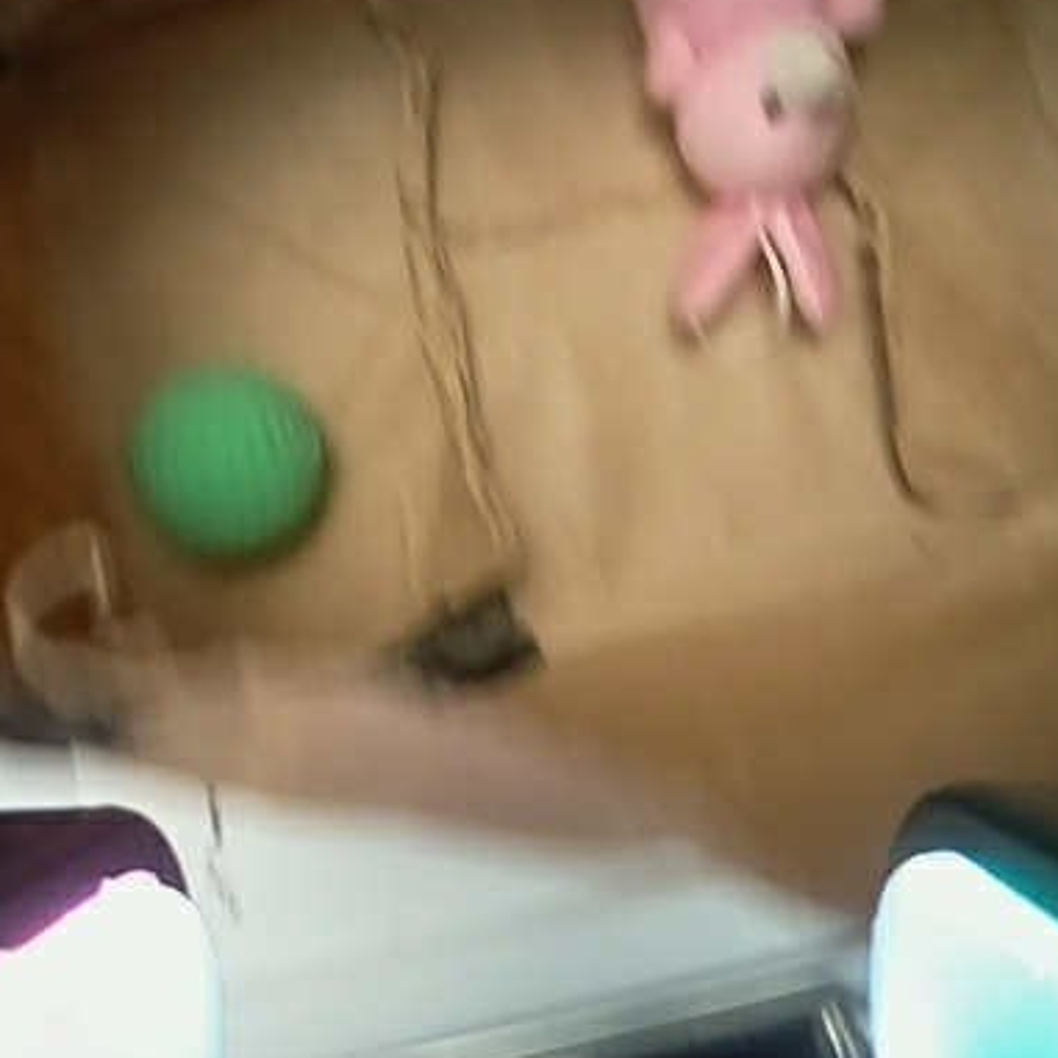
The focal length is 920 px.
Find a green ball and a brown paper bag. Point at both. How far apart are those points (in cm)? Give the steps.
Green ball: pixel (231, 462), depth ~ 20.2 cm
Brown paper bag: pixel (834, 567), depth ~ 23.0 cm
Offset in the image plane ~ 14.5 cm
Depth offset = 23.0 - 20.2 = 2.8 cm
Straight-line distance = sqrt(offset in the image plane**2 + depth offset**2) = sqrt(14.5**2 + 2.8**2) = 14.8 cm
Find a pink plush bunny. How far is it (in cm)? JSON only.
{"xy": [756, 93], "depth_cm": 19.9}
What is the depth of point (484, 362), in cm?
23.0
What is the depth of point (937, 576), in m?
0.221
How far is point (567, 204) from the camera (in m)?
0.229
